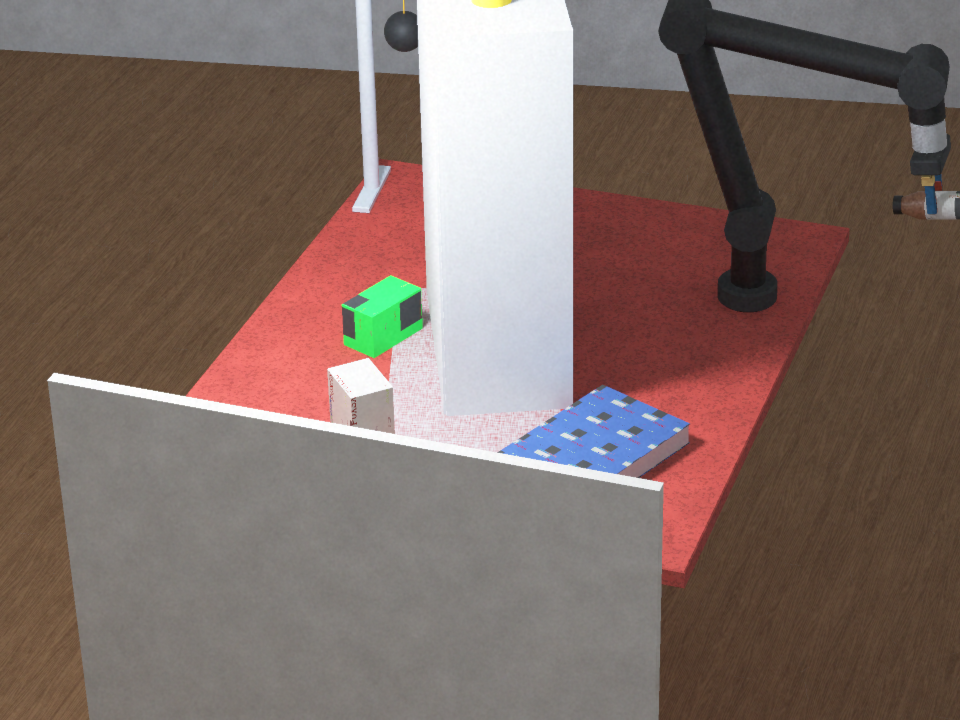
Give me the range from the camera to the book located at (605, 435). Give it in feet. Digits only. 13.0
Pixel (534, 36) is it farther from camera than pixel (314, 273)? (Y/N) N
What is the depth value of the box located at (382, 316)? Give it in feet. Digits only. 13.7
